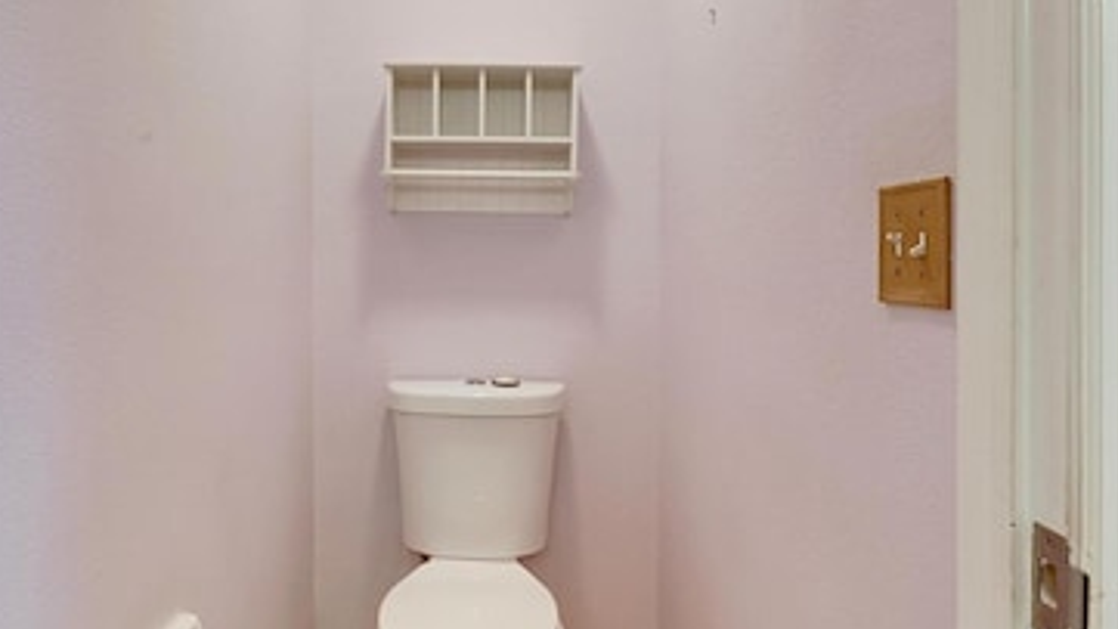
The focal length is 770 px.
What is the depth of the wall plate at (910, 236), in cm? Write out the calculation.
Edges: (916, 180), (916, 307)
Actual size ≈ 12.5 cm
Size in the image = 307 - 180 = 127 px
Distance from the camera = focal length × actual size / size in the image = 770 × 12.5 / 127 = 75.8 cm
